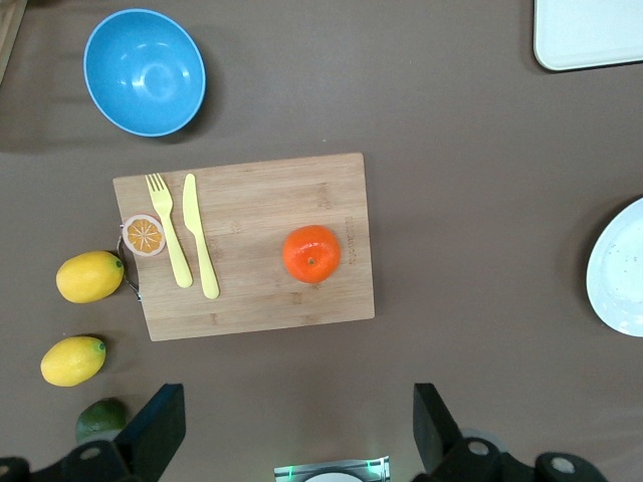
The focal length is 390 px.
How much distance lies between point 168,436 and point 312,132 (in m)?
0.437

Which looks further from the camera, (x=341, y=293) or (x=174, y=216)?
(x=341, y=293)

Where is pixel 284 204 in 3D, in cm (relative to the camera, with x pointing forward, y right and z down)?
(52.3, -5.3, -5.5)

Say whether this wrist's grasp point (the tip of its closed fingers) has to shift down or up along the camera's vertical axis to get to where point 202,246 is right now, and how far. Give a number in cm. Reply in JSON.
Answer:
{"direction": "up", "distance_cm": 6.1}

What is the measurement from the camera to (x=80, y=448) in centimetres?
10.4

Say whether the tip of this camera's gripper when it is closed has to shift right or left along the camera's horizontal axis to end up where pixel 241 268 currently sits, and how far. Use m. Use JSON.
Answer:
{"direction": "left", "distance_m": 0.106}

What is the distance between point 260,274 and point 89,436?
13.20 inches

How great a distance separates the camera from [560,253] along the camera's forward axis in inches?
22.49

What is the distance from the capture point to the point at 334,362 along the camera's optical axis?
23.58 inches

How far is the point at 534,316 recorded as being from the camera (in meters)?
0.596

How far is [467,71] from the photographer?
0.502 meters

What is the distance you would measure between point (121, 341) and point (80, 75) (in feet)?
1.206

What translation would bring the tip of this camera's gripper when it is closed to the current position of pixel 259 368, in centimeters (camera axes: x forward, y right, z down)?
(43.2, -8.9, 12.6)

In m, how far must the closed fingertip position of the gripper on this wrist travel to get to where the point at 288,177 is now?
0.383

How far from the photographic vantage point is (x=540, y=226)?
0.559 meters

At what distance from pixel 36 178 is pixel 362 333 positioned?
0.497 m

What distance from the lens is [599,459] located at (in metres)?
0.670

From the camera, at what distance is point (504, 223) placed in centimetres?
55.6

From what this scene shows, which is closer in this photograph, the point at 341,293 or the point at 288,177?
the point at 288,177

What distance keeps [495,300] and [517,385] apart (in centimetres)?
15.7

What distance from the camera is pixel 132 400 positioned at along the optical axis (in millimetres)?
600

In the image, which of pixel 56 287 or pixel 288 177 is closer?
pixel 288 177

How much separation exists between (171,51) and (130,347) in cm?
41.6

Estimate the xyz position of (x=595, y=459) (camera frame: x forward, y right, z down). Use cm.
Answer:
(67.0, 46.9, 37.1)

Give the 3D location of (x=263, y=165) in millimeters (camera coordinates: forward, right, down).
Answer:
(509, -80, -105)
